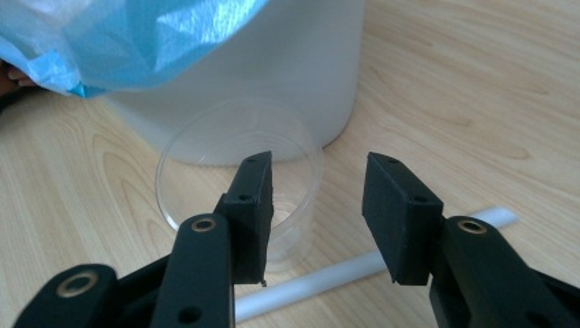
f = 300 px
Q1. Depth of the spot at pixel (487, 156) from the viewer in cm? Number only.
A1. 20.8

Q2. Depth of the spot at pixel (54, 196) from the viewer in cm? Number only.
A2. 24.6

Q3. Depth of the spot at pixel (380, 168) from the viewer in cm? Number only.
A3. 9.2

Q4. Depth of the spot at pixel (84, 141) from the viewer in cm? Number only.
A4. 27.5

